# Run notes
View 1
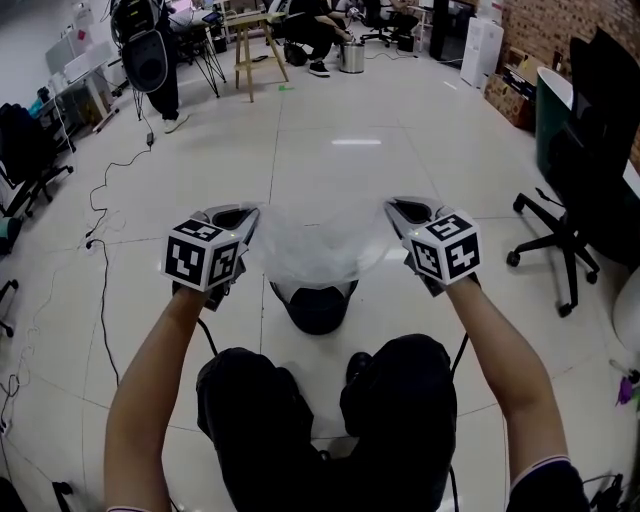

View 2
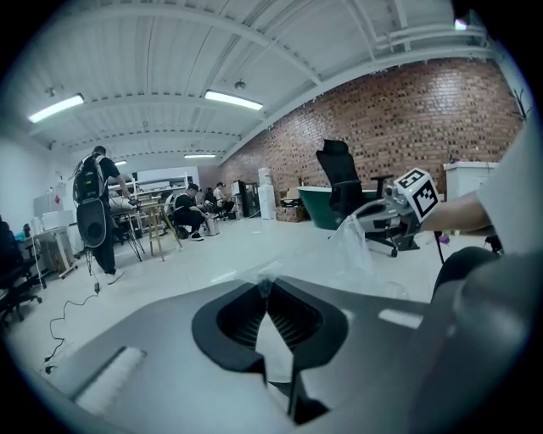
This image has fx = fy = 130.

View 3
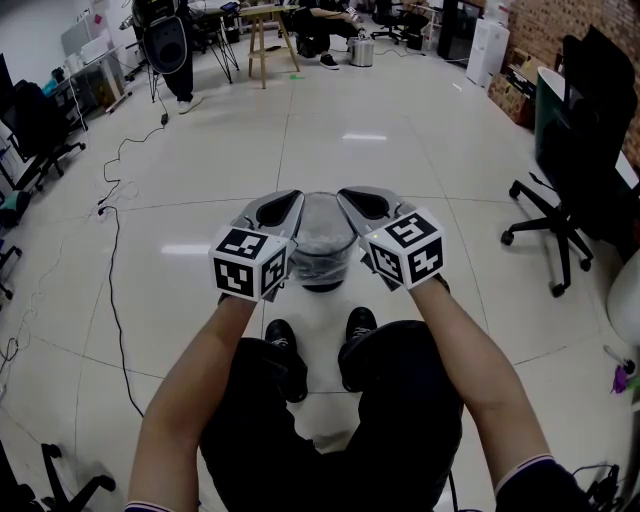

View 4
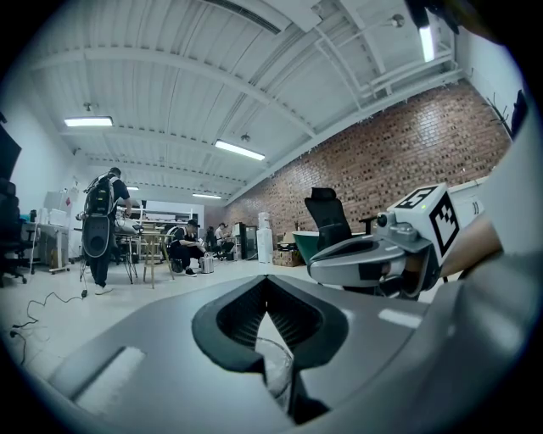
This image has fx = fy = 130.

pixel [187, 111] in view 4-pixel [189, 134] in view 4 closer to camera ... Pixel [187, 111] in view 4
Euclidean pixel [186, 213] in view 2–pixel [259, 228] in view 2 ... 1.4 m
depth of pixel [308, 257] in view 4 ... 1.8 m
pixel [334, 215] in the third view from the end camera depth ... 1.7 m
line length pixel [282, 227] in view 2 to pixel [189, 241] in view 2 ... 1.7 m
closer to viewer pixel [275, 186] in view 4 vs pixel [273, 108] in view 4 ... Pixel [273, 108] in view 4
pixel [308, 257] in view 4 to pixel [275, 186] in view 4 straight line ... 2.2 m
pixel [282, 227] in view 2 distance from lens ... 2.2 m
